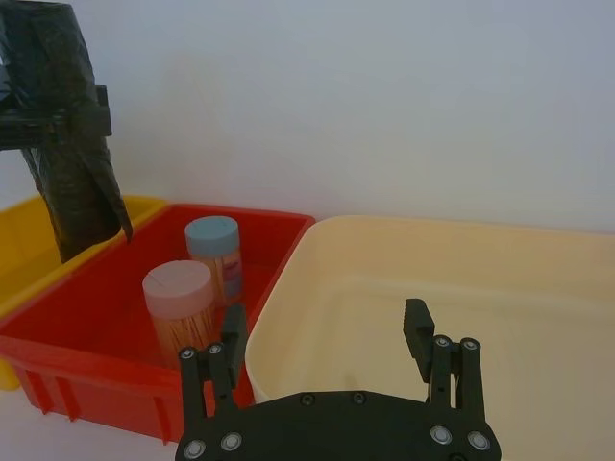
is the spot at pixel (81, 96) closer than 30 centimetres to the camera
Yes.
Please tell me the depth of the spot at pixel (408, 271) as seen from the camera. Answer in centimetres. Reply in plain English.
The camera sees the spot at pixel (408, 271) at a depth of 39.0 centimetres.
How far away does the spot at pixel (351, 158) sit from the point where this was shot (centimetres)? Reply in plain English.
The camera sees the spot at pixel (351, 158) at a depth of 37.6 centimetres.
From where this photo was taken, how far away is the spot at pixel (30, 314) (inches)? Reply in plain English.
The distance between the lens and the spot at pixel (30, 314) is 10.6 inches.
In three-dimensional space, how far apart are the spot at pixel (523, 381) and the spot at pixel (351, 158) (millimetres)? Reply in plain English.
Measured point to point, the spot at pixel (523, 381) and the spot at pixel (351, 158) are 240 millimetres apart.
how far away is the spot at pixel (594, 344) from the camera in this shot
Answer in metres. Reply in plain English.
Measured from the camera, the spot at pixel (594, 344) is 0.305 metres away.
